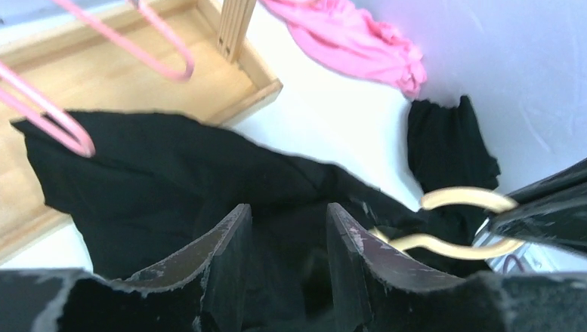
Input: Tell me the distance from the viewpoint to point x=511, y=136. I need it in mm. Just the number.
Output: 641
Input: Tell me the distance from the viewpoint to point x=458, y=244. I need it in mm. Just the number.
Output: 627
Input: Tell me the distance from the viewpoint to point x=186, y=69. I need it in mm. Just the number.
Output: 535
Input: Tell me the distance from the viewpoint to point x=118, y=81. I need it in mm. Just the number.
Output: 499
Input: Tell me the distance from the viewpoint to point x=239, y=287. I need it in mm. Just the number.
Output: 109
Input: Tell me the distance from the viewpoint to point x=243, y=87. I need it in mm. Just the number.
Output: 568
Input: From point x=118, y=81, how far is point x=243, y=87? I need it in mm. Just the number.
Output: 196
